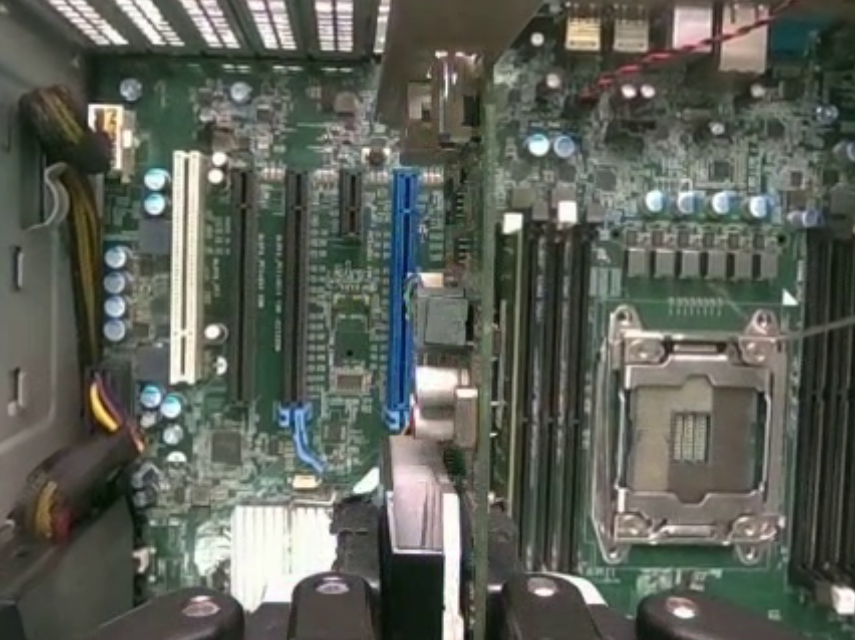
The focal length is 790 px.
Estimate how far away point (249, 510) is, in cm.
30.3
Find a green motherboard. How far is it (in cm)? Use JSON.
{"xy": [239, 412], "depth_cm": 30.5}
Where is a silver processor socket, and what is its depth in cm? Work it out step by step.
Position in the image: (689, 432)
Endpoints: (687, 544), (693, 334)
Apparent span = √((693 - 687)² + (544 - 334)²) = 210 px
Physical span ≈ 8.3 cm
Distance from the camera = focal length × physical span / apparent span = 790 × 8.3 / 210 = 31.2 cm
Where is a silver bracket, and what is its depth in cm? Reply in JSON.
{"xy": [418, 548], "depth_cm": 12.1}
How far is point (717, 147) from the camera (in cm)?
30.8
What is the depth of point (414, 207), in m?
0.300
